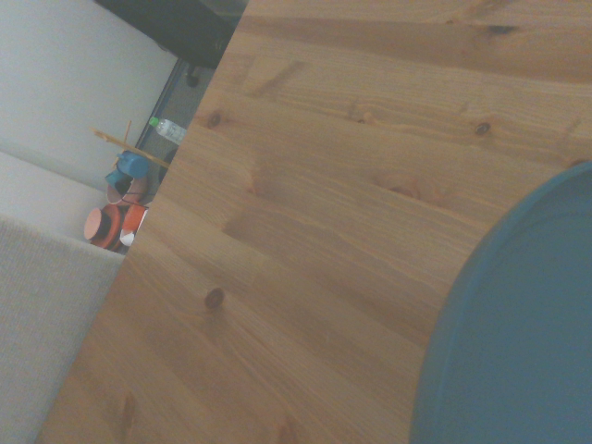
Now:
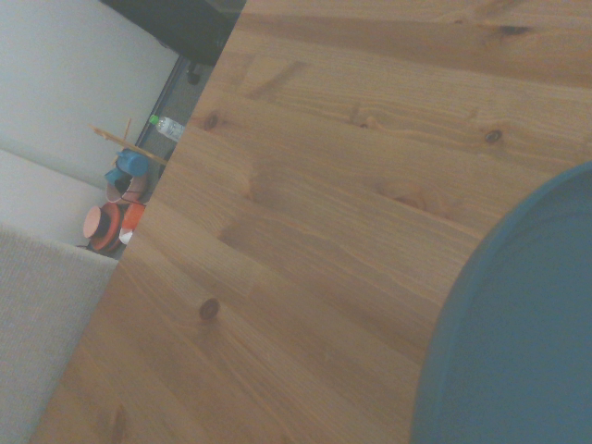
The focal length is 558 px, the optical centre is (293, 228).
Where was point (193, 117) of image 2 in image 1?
[197, 116]
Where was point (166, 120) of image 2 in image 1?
[166, 122]
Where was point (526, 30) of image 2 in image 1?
[513, 29]
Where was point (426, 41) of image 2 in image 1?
[420, 40]
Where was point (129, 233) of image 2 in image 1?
[130, 234]
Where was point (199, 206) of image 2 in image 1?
[203, 201]
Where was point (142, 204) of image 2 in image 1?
[143, 206]
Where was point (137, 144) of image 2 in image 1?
[137, 146]
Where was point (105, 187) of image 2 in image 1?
[106, 189]
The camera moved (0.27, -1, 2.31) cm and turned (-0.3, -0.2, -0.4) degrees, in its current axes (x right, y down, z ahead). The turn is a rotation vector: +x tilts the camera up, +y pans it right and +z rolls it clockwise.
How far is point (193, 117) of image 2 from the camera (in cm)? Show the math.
In image 1: (197, 116)
Lens distortion: small
Without the rotation = (197, 116) rotated by (0.3, 0.2, 0.4) degrees = (200, 112)
Disparity in x = 200 − 193 = 7 px, too small to triangulate
Depth by eye ≈ 64.3 cm
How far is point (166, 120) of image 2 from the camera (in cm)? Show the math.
In image 1: (166, 122)
Lens distortion: small
Without the rotation = (166, 122) rotated by (0.3, 0.2, 0.4) degrees = (169, 118)
Disparity in x = 169 − 166 = 3 px, too small to triangulate
Depth by eye ≈ 198.2 cm
